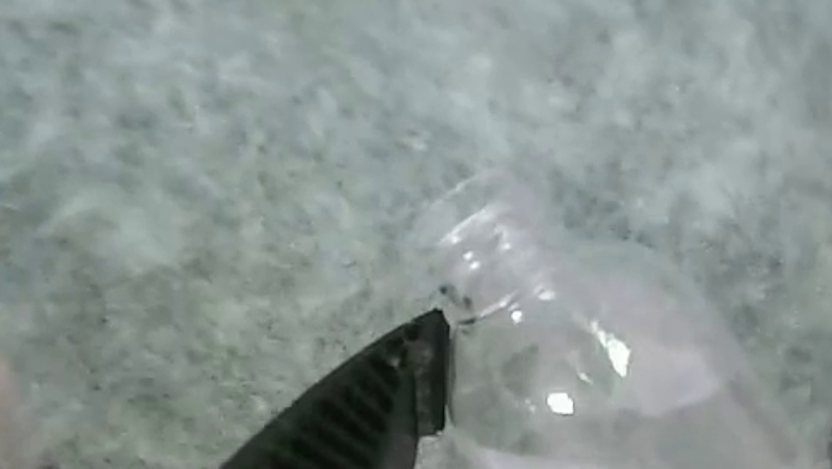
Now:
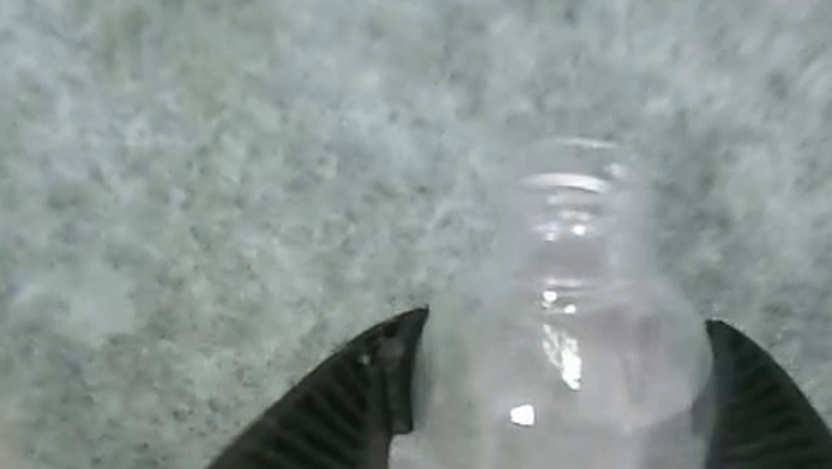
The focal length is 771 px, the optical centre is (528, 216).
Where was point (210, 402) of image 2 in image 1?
[229, 349]
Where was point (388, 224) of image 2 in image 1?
[455, 208]
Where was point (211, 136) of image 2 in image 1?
[307, 87]
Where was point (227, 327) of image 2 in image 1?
[268, 276]
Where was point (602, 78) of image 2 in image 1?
[702, 109]
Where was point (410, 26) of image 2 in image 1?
[535, 23]
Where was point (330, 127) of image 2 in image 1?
[428, 103]
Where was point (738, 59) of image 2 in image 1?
[829, 116]
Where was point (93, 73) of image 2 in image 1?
[204, 0]
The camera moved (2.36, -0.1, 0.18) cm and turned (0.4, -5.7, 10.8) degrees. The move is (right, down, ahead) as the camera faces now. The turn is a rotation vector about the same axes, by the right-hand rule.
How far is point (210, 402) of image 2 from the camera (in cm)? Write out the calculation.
Match in image 1: (229, 349)
Lens distortion: small
Without the rotation = (229, 349) rotated by (-0.4, 5.7, -10.8) degrees = (343, 395)
Parallax in x = 343 - 210 = 133 px
Pixels from centre = 343 - 528 = -185 px
Depth = (focal length · move right - pixels from centre · move ahead) / parallax = (771 · 2.36 - (-185) · 0.18) / 133 = (1819.56 - (-33.3)) / 133 = 1852.86 / 133 = 13.9 cm
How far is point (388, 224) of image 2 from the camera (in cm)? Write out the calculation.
Match in image 1: (455, 208)
Lens distortion: small
Without the rotation = (455, 208) rotated by (-0.4, 5.7, -10.8) degrees = (532, 220)
Parallax in x = 532 - 388 = 144 px
Pixels from centre = 532 - 528 = 4 px
Depth = (focal length · move right - pixels from centre · move ahead) / parallax = (771 · 2.36 - 4 · 0.18) / 144 = (1819.56 - 0.72) / 144 = 1818.84 / 144 = 12.6 cm
